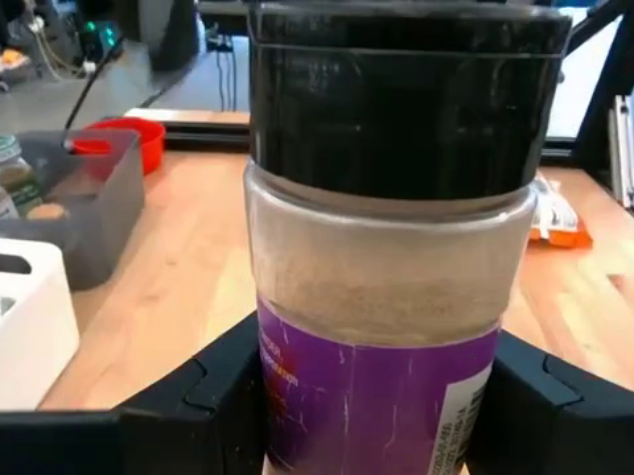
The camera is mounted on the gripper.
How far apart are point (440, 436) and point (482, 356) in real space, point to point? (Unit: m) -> 0.015m.
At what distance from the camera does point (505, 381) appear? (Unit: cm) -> 7.0cm.
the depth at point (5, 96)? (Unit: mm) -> 3395mm.
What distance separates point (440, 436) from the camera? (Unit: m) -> 0.069m.
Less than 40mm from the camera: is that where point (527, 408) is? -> Nope.
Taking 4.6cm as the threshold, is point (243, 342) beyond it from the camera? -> Yep.
